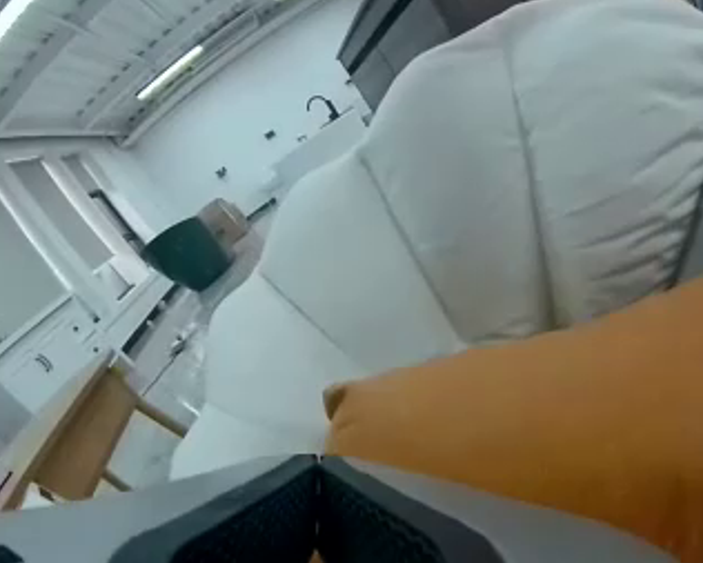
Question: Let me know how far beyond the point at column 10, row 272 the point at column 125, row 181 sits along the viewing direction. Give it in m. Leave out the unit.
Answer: 2.3

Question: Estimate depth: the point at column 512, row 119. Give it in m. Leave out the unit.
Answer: 0.3

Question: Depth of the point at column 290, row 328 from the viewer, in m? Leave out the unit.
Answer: 0.5

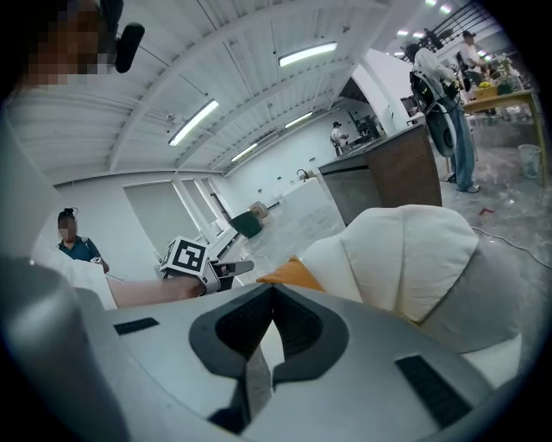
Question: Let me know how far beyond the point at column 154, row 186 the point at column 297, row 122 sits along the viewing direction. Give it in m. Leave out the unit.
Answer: 1.8

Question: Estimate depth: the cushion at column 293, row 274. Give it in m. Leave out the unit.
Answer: 0.4

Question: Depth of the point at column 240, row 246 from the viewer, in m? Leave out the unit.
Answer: 3.3

